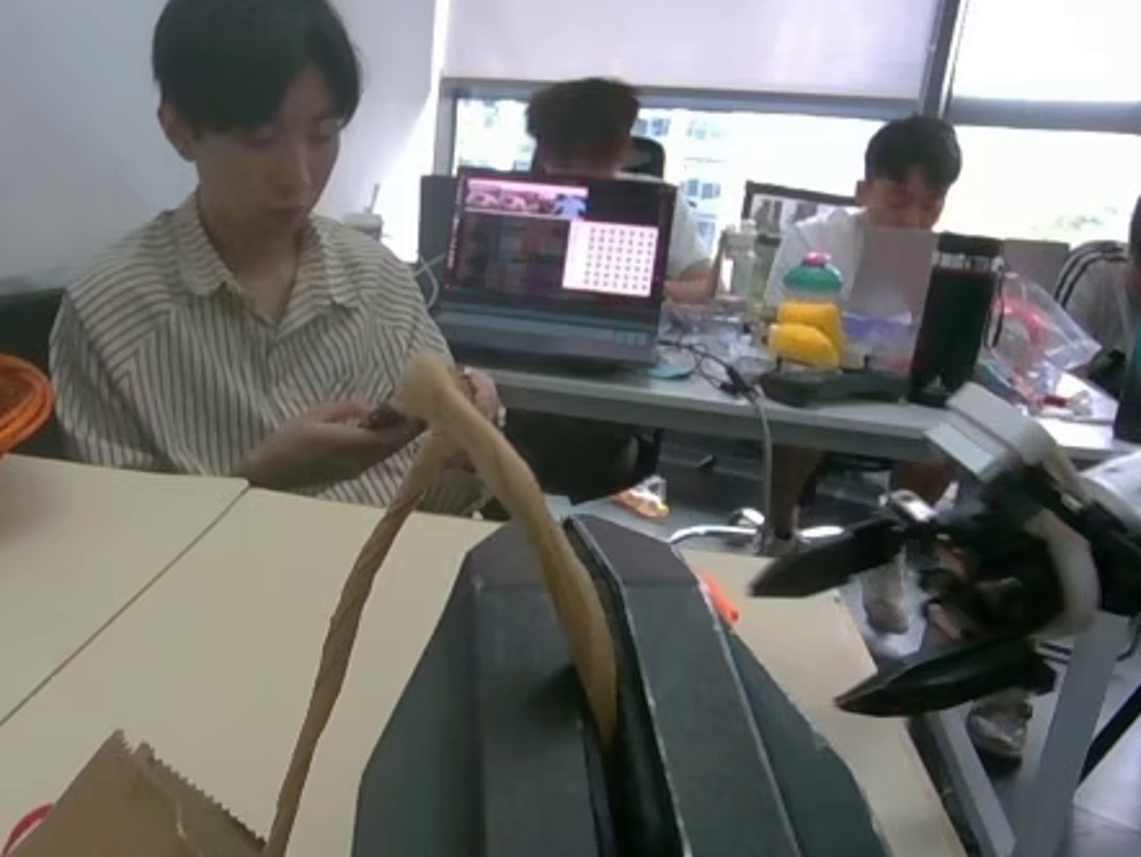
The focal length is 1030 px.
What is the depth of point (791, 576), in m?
0.48
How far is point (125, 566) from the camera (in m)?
0.63
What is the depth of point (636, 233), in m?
1.40
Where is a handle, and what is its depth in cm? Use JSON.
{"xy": [429, 393], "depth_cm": 8.7}
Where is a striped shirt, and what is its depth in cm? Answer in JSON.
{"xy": [171, 373], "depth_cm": 92.6}
